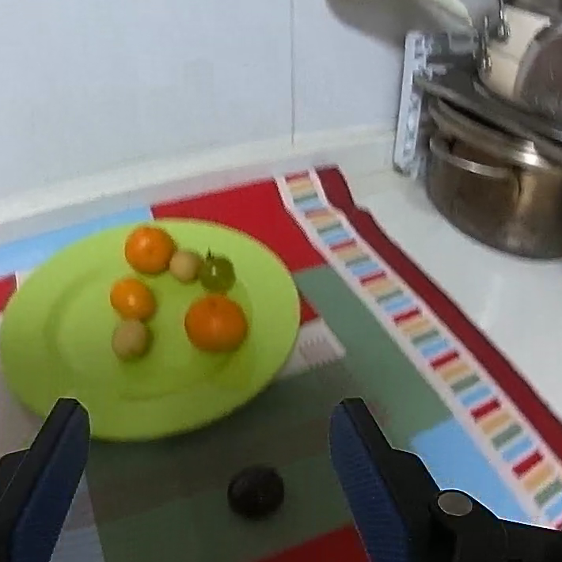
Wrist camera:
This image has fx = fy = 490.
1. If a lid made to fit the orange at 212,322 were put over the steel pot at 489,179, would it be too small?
yes
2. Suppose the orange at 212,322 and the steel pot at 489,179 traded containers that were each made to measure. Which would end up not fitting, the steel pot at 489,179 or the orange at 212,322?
the steel pot
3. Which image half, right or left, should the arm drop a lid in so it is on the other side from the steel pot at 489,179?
left
